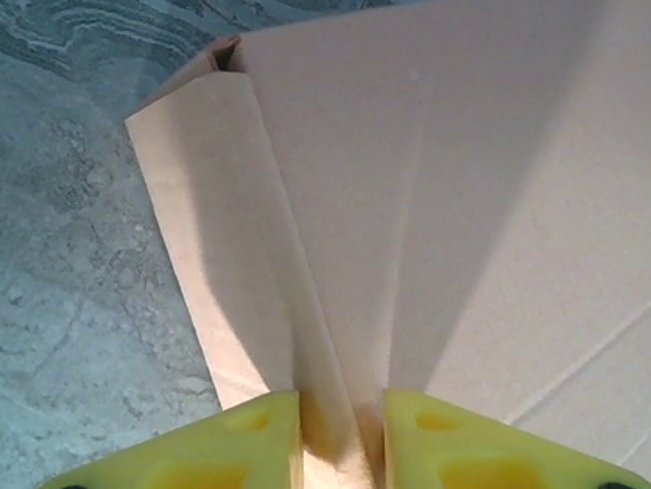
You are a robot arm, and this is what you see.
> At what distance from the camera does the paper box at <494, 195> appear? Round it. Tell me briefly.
Its depth is about 11 cm.
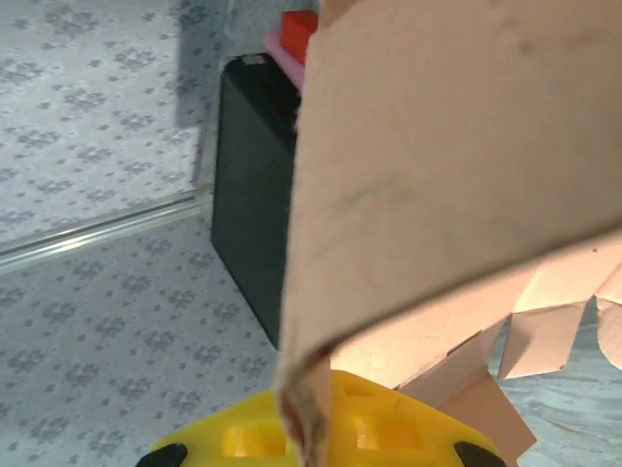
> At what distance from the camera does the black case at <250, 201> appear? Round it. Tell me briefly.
Its depth is about 45 cm.
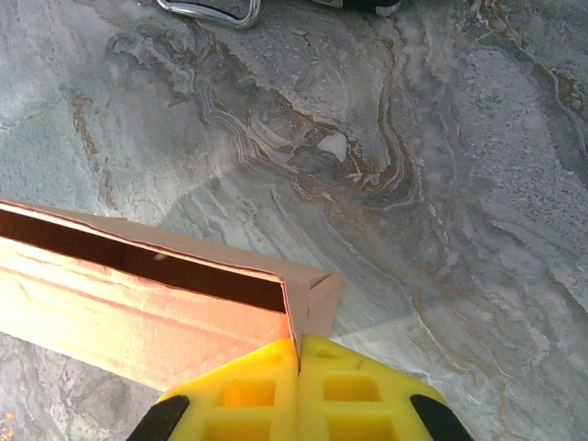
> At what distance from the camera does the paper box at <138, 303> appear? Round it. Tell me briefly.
Its depth is about 12 cm.
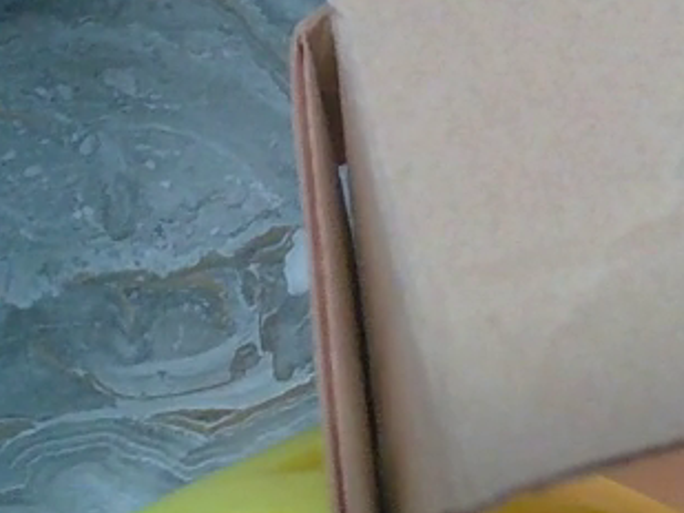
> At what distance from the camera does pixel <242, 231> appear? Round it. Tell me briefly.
Its depth is about 25 cm.
